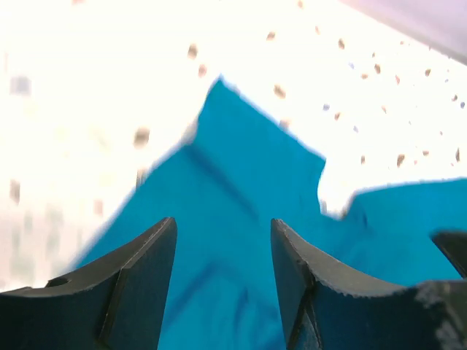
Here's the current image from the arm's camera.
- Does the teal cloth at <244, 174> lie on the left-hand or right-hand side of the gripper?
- right
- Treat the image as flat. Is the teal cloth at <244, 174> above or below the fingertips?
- above
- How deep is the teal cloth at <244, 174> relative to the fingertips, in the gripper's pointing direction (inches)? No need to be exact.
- 5 in
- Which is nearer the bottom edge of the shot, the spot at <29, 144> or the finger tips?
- the finger tips
